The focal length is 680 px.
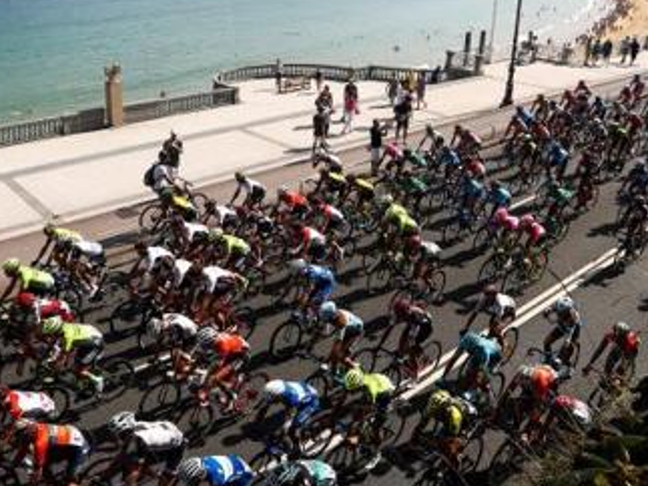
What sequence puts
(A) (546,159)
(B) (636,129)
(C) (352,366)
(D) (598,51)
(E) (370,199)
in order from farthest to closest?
(D) (598,51)
(B) (636,129)
(A) (546,159)
(E) (370,199)
(C) (352,366)

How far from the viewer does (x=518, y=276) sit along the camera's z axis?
609 inches

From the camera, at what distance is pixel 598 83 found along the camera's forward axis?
38.1 m

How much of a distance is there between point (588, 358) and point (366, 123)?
17.5 meters

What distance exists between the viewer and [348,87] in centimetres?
2766

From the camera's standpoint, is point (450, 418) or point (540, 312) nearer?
point (450, 418)

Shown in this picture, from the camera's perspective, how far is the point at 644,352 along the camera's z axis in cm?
1300

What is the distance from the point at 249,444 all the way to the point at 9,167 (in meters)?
15.3

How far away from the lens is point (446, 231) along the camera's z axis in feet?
58.9

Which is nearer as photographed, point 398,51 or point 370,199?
point 370,199

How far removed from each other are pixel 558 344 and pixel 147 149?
15.3m

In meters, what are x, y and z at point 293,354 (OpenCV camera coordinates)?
(-0.56, 1.96, 12.08)

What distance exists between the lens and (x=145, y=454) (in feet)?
25.1

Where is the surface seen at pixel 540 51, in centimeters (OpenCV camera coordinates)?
(1424, -1287, 4806)

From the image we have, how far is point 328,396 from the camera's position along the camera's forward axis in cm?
1080

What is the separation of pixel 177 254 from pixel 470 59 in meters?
37.1

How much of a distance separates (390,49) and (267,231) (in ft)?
219

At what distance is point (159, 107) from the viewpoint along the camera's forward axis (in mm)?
28056

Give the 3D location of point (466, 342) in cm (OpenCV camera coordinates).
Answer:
(197, 140, 1011)

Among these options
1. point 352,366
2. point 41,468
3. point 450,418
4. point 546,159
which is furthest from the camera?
point 546,159

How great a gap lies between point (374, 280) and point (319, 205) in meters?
2.07

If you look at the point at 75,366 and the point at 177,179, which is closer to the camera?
the point at 75,366

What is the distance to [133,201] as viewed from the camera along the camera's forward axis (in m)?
18.6
